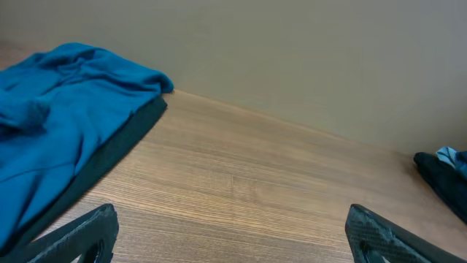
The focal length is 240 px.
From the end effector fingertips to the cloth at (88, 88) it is forty-three centimetres.
